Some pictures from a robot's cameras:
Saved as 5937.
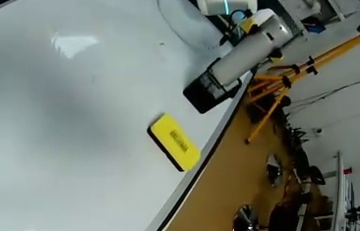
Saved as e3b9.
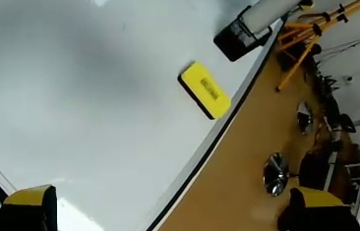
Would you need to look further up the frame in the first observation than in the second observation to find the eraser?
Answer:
No.
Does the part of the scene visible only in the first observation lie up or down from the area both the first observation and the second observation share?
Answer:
Up.
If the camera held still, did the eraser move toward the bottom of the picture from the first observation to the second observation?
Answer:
No.
